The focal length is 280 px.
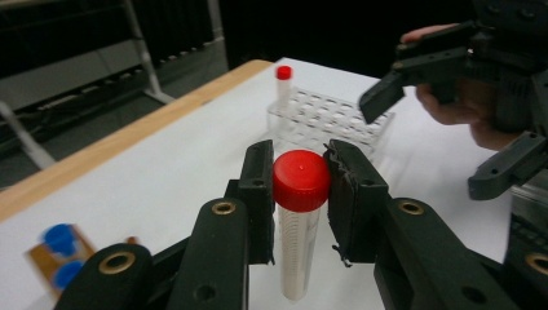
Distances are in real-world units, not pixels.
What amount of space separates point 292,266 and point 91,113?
2075mm

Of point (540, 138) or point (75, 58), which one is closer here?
point (540, 138)

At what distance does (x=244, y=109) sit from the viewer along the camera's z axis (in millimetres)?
535

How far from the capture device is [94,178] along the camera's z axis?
0.400m

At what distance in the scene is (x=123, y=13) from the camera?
1.866m

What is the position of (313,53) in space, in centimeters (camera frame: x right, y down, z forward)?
(16.2, -41.9, 115.2)

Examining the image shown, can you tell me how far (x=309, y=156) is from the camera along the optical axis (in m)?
0.098

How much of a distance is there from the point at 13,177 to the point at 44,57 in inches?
28.49

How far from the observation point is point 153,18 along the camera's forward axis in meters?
2.149

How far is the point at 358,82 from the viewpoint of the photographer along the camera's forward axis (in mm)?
595

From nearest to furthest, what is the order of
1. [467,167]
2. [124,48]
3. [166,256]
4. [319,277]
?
[166,256], [319,277], [467,167], [124,48]

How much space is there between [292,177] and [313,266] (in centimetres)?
22.4

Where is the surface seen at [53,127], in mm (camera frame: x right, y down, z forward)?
(-1320, -170, 1667)

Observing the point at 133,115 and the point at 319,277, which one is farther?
the point at 133,115

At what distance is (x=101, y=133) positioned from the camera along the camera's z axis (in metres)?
1.619

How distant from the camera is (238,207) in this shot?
71 mm

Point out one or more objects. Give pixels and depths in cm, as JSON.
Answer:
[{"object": "red-capped tube", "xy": [300, 218], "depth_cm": 9.5}]

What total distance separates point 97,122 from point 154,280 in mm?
1980
